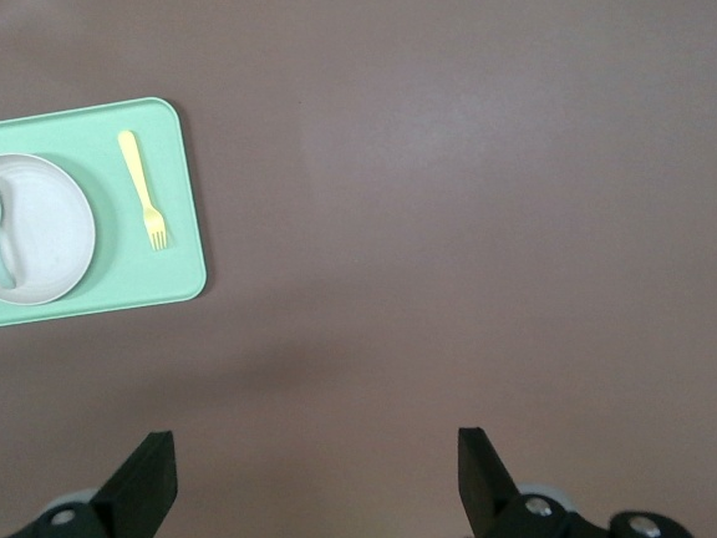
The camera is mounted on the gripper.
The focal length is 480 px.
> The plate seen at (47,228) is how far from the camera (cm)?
I'd say 63 centimeters.
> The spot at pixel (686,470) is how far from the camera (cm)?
I'd say 66 centimeters.
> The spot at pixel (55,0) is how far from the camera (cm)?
I'd say 59 centimeters.
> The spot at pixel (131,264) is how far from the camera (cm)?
I'd say 64 centimeters.
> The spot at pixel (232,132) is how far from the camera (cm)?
I'd say 61 centimeters.
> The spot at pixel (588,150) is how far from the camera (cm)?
I'd say 61 centimeters.
